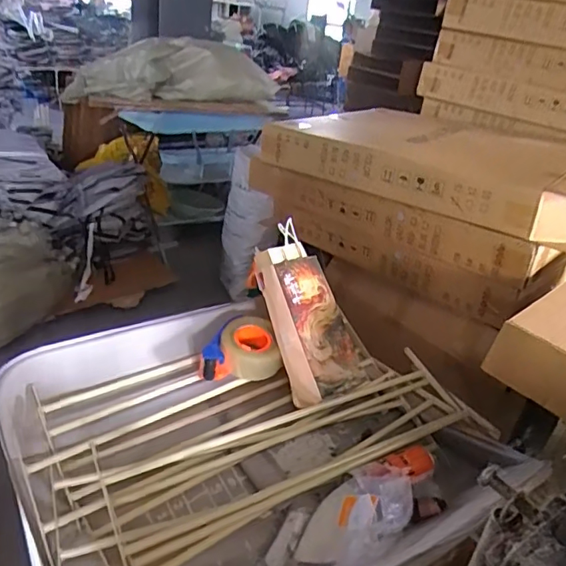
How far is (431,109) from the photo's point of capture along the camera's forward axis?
2.118m

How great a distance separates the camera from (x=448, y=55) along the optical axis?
6.683 ft

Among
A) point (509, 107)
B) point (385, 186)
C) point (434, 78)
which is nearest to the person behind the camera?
point (385, 186)

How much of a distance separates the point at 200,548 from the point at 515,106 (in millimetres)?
1755

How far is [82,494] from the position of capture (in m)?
0.870

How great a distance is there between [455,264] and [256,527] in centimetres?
78.8

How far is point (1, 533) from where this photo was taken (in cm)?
219.4

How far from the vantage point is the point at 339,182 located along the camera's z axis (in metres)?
1.463

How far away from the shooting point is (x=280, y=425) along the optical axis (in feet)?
3.321

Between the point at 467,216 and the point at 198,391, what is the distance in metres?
0.732

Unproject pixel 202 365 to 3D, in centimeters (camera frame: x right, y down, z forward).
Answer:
(-16.8, 17.2, 109.6)

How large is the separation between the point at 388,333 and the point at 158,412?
0.841 metres

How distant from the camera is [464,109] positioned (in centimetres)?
202.2

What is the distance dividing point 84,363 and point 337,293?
90.3 cm

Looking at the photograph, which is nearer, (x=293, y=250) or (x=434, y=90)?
(x=293, y=250)

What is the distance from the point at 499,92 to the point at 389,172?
870 millimetres

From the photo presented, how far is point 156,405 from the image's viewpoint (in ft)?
3.452

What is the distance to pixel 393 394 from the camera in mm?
1137

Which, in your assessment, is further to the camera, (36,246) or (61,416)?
(36,246)

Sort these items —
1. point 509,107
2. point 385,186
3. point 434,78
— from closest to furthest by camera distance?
point 385,186, point 509,107, point 434,78

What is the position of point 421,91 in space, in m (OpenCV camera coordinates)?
(0.563, -0.780, 2.148)

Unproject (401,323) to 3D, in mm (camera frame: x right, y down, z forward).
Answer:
(350, 121, 1561)

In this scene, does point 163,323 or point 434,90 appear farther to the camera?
point 434,90
